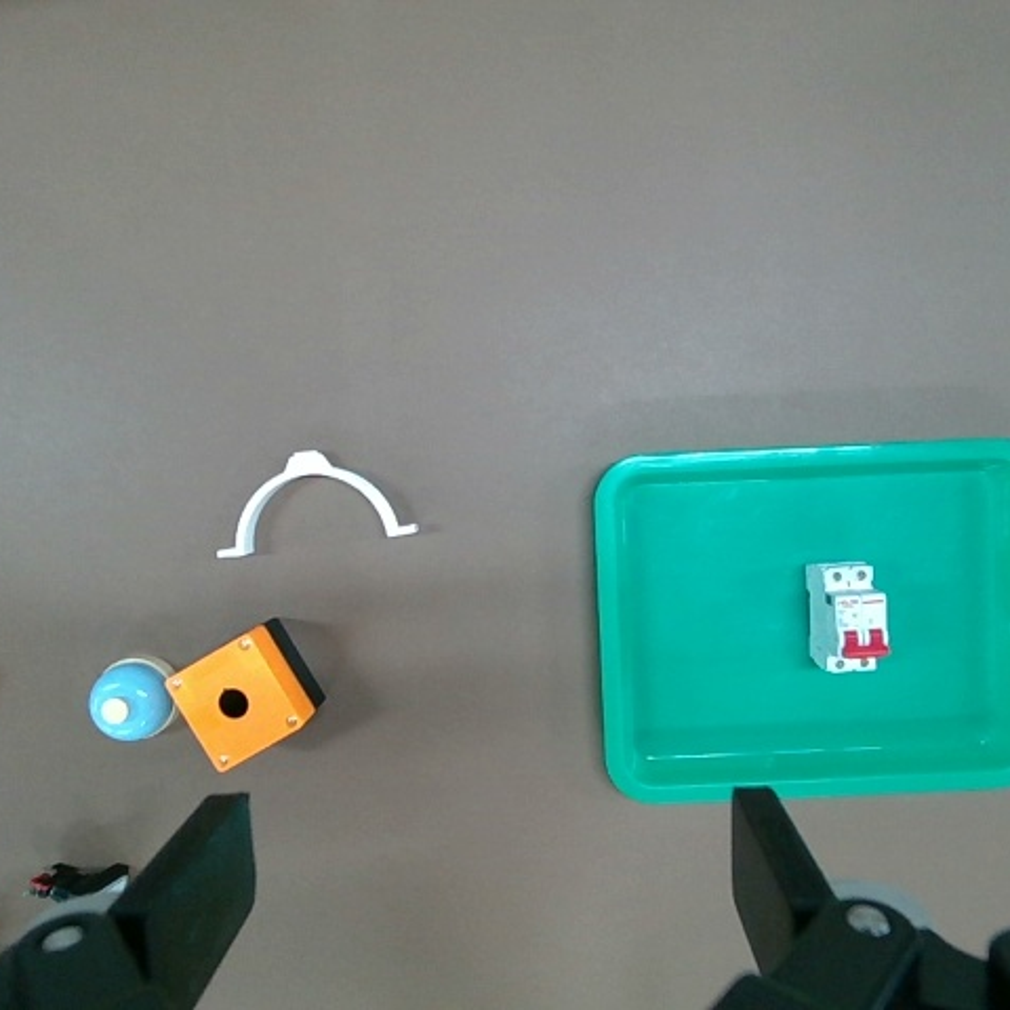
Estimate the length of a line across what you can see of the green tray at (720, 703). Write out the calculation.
Physical span ~ 26.1 cm
Edge pixels: (817, 449), (832, 793)
Span in pixels = sqrt((832 - 817)**2 + (793 - 449)**2) = 344 px
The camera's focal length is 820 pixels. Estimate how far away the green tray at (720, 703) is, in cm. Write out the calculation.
Depth = focal length * physical span / span in pixels = 820 * 26.1 / 344 = 62.2 cm
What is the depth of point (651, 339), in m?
0.619
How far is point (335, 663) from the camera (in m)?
0.638
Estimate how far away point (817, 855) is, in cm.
64.4
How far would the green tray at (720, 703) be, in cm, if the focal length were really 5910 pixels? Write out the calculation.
Depth = focal length * physical span / span in pixels = 5910 * 26.1 / 344 = 448.4 cm
